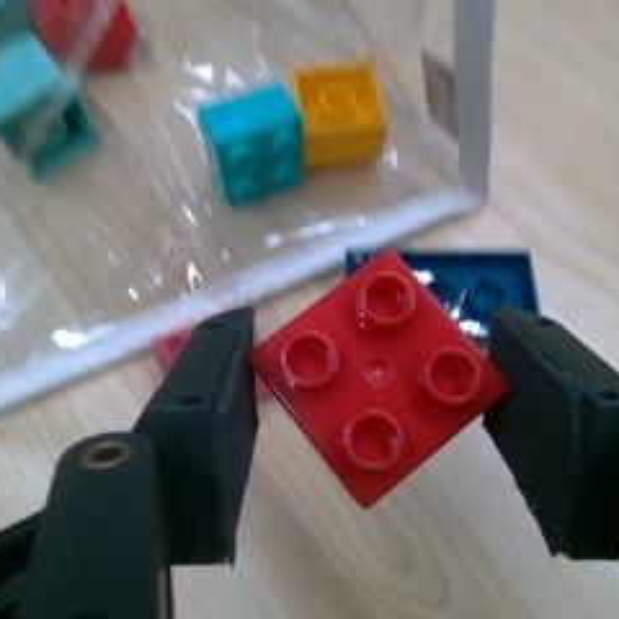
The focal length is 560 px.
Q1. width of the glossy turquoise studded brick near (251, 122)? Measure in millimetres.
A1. 31 mm

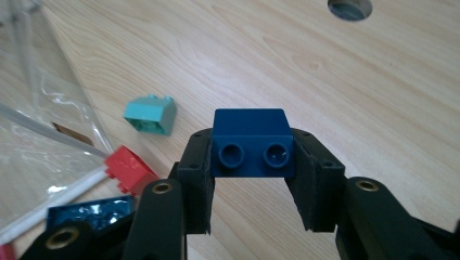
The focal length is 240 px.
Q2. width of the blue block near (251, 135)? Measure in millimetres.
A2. 31 mm

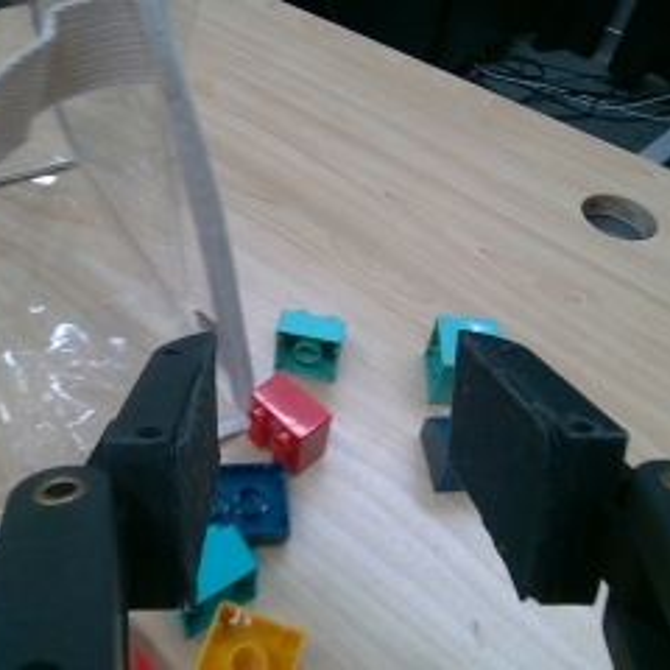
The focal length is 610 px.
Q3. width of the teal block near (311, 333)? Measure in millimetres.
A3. 30 mm

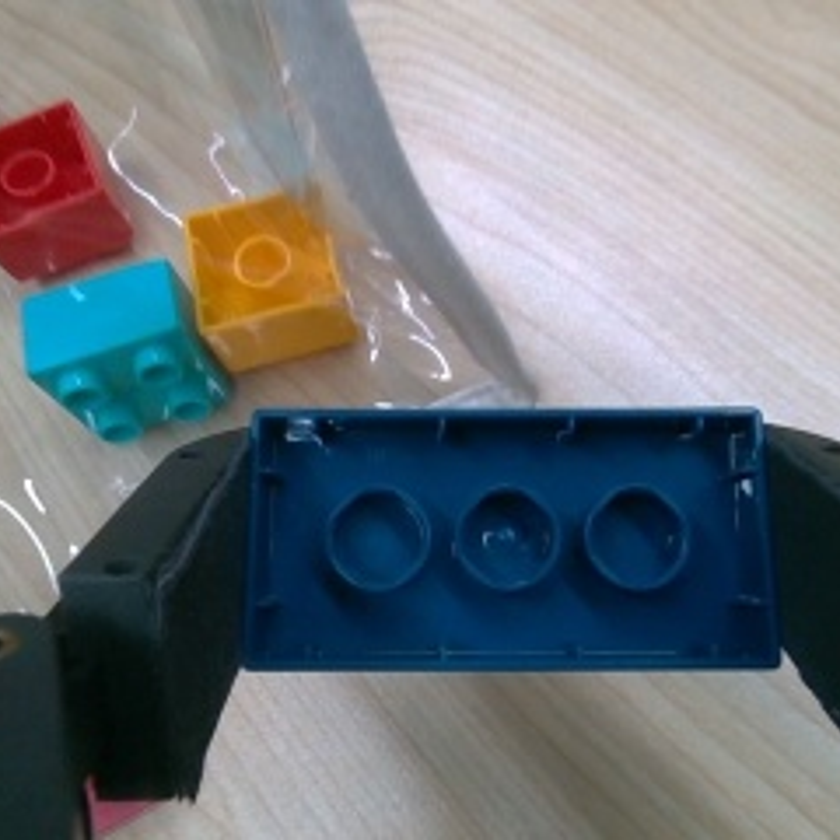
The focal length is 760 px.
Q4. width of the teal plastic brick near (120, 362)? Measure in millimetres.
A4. 33 mm

